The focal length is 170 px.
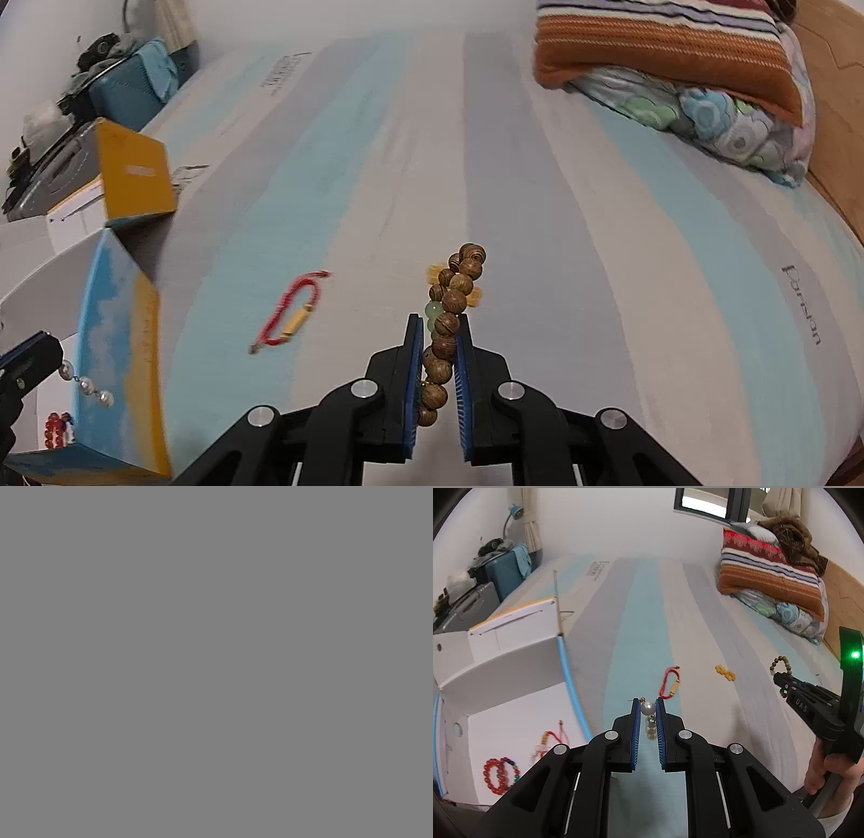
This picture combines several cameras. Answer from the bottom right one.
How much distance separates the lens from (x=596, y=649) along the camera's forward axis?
403 mm

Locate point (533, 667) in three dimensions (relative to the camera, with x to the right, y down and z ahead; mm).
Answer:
(-212, 5, 256)

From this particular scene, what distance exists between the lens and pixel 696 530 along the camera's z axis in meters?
0.815

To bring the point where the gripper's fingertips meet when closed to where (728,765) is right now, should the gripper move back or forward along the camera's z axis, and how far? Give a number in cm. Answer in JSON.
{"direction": "back", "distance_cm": 7.5}

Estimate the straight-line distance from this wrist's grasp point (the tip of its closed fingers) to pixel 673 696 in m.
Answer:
0.208

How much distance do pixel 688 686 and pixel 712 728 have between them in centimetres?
10.7

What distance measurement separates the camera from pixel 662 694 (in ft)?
1.071

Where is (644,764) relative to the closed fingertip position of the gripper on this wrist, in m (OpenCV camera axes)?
(-0.005, 0.129, 0.109)

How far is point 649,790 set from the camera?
0.209 metres

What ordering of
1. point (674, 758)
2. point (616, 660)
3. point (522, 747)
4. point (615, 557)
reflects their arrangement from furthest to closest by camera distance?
point (615, 557)
point (616, 660)
point (522, 747)
point (674, 758)

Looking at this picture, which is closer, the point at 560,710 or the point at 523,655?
the point at 523,655

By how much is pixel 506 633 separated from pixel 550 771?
50.7cm

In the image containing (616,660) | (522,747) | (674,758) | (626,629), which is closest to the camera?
(674,758)

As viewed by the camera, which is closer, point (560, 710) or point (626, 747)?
point (626, 747)

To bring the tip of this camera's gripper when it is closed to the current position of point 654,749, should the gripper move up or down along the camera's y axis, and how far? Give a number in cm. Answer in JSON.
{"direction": "down", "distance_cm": 10.9}

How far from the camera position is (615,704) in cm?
30.5

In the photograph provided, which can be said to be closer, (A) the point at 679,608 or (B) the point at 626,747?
(B) the point at 626,747

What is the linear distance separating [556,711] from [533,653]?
0.119 metres

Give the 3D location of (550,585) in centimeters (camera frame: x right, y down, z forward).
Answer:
(-50.8, -41.4, 68.2)

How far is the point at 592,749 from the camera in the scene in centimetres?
6.3

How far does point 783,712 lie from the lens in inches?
12.41

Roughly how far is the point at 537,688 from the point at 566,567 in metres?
0.893

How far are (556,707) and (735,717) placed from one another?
37.0 centimetres

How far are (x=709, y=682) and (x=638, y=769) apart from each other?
0.804 ft

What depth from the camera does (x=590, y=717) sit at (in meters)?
0.283

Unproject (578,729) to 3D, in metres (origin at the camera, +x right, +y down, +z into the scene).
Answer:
(-0.123, 0.116, 0.262)

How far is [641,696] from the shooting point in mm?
323
